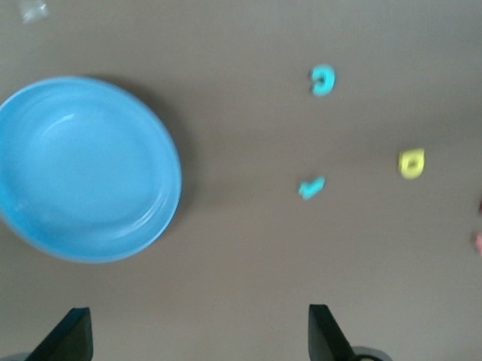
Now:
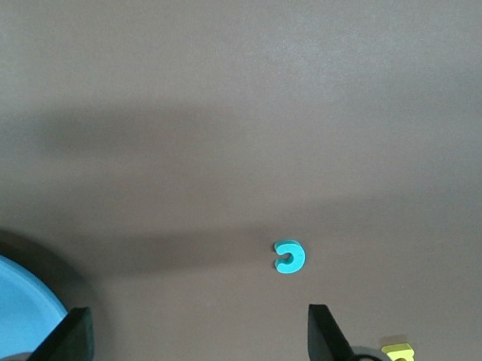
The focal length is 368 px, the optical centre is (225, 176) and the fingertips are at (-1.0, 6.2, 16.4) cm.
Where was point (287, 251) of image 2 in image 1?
[320, 76]
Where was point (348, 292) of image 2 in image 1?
[369, 107]
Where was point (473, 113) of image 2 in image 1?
out of view
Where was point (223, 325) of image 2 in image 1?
[274, 141]
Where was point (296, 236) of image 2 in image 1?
[327, 61]
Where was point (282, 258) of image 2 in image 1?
[317, 82]
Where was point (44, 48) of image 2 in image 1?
out of view
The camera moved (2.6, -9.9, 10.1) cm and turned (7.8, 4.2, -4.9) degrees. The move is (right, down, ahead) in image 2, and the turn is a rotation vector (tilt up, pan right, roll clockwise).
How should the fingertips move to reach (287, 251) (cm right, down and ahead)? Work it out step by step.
Match in image 1: (320, 76)
Lens distortion: small
With the camera's turn undone = (320, 76) rotated by (-7.8, -4.2, 4.9) degrees = (295, 136)
Parallax in y = 136 − 251 = -115 px
Pixels from centre = 136 − 176 = -40 px
Depth = (focal length × move down − pixels from centre × move ahead) ÷ parallax = (368 × (-9.9) − (-40) × 10.1) ÷ (-115) = (-3643.2 − (-404)) ÷ (-115) = -3239.2 ÷ (-115) = 28.2 cm
Right of the camera = (x − centre x) × depth ÷ focal length = (287 − 225) × 28.2 ÷ 368 = 4.8 cm
Down from the camera = (y − centre y) × depth ÷ focal length = (251 − 176) × 28.2 ÷ 368 = 5.7 cm
From the fingertips = (right, down, depth) − fingertips = (4.8, 5.7, 28.2) − (-1.0, 6.2, 16.4) = (5.8, -0.5, 11.8) cm
If I closed now, would that point be between the fingertips? no
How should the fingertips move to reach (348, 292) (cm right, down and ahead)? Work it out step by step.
Match in image 1: (369, 107)
Lens distortion: small
With the camera's turn undone = (369, 107) rotated by (-7.8, -4.2, 4.9) degrees = (340, 170)
Parallax in y = 170 − 292 = -122 px
Pixels from centre = 170 − 176 = -6 px
Depth = (focal length × move down − pixels from centre × move ahead) ÷ parallax = (368 × (-9.9) − (-6) × 10.1) ÷ (-122) = (-3643.2 − (-60.6)) ÷ (-122) = -3582.6 ÷ (-122) = 29.4 cm
Right of the camera ≈ 9.8 cm
Down from the camera ≈ 9.4 cm
From the fingertips = (right, down, depth) − fingertips = (9.8, 9.4, 29.4) − (-1.0, 6.2, 16.4) = (10.8, 3.2, 13.0) cm
If I closed now, would that point be between the fingertips? no
